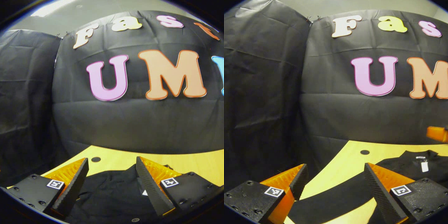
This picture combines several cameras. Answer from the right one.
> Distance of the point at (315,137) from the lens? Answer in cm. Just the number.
84.2
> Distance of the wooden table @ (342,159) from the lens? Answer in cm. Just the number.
48.2
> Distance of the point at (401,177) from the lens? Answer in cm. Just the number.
8.2
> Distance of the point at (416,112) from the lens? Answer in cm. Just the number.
53.2
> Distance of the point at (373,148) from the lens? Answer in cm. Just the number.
58.4
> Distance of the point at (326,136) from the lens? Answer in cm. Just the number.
80.5
